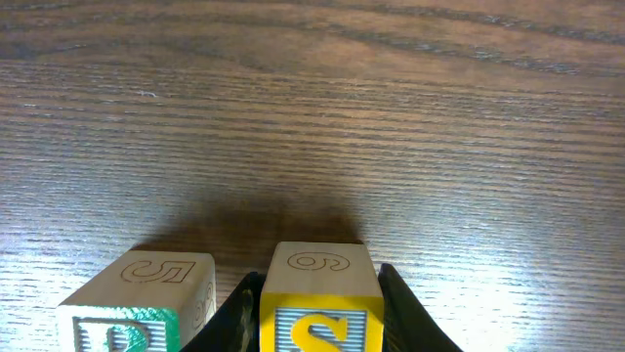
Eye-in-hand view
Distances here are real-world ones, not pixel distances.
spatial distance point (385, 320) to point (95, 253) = 9.8 cm
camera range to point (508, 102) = 10.0 cm
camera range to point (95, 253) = 10.8 cm
